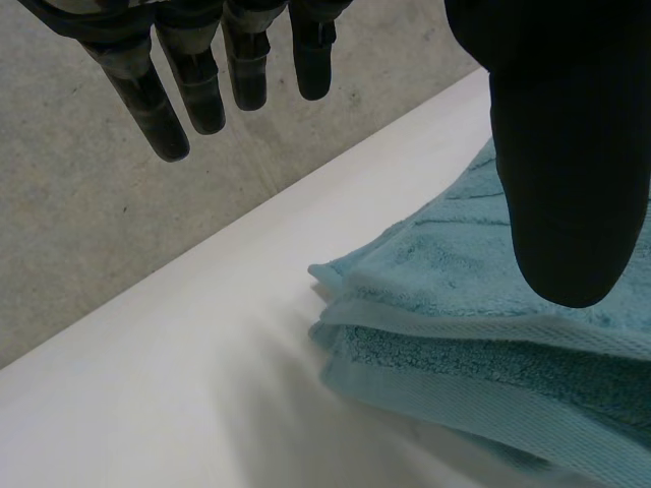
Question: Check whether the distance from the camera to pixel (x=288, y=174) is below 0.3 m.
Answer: nope

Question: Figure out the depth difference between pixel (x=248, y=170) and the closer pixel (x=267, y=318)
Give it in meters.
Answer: 0.256 m

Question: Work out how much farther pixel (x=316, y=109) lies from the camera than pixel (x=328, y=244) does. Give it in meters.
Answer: 0.214 m

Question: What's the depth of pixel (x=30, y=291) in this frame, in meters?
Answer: 0.538 m

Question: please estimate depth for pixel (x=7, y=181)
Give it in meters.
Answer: 0.506 m

